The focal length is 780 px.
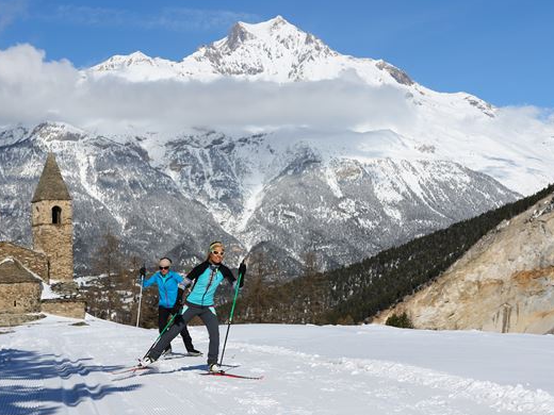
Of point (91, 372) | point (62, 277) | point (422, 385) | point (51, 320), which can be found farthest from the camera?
point (62, 277)

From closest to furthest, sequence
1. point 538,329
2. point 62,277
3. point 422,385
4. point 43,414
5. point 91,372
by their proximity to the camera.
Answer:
1. point 43,414
2. point 422,385
3. point 91,372
4. point 538,329
5. point 62,277

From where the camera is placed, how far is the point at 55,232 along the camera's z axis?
208 ft

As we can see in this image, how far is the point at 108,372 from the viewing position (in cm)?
1358

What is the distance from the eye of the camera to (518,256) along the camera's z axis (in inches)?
1898

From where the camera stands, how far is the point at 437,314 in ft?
177

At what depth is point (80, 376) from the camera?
13.2 meters

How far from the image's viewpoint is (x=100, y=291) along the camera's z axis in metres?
75.6

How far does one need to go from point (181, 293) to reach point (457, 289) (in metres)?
39.7

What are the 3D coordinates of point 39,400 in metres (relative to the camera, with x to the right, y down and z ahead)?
(-3.18, 2.60, 10.48)

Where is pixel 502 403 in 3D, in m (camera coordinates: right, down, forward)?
(2.86, 2.50, 10.05)

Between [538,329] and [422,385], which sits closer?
[422,385]

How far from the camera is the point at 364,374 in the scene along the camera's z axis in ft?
43.0

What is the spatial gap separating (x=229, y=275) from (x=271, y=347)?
5.22m

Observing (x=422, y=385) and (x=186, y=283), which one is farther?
(x=186, y=283)

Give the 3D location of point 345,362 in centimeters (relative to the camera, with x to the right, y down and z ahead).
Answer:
(126, 285, 1447)

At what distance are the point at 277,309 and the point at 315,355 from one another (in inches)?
2070

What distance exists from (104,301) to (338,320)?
22624mm

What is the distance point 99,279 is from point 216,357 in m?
64.5

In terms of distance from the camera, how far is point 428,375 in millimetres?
12287

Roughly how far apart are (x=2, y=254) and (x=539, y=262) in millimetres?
36521

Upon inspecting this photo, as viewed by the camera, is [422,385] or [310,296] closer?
[422,385]

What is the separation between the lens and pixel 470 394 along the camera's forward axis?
10699mm
